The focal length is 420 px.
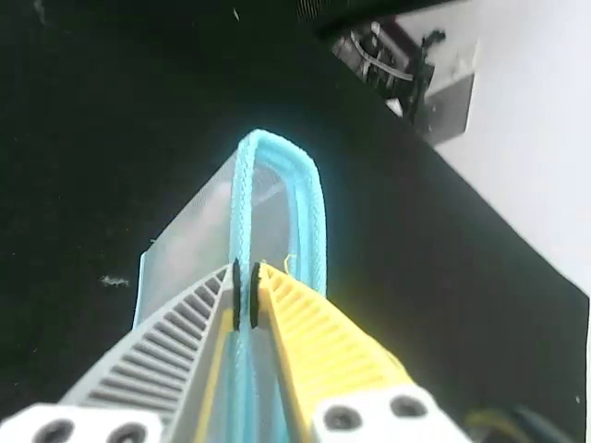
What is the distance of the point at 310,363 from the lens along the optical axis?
0.093 m

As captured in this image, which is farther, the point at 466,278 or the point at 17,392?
the point at 466,278

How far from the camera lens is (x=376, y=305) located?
434 mm

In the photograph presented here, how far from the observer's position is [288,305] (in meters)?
0.118

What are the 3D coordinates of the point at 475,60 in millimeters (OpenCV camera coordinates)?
(559, -460, 1246)

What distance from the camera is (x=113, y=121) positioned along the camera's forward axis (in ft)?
1.118

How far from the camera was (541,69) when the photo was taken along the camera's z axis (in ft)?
3.405

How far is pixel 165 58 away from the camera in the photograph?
1.256ft

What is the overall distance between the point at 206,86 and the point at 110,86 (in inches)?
3.43

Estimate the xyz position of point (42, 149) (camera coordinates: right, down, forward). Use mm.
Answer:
(-178, -49, 308)

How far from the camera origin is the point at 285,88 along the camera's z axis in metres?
0.451

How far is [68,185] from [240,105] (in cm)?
17.7

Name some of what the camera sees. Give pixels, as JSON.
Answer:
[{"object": "pouch", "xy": [270, 194]}]

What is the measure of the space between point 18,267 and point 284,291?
23.6 cm

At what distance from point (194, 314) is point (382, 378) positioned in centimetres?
5.0

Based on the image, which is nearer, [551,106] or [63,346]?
[63,346]

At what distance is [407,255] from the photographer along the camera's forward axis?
48.0 centimetres

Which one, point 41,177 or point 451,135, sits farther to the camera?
point 451,135
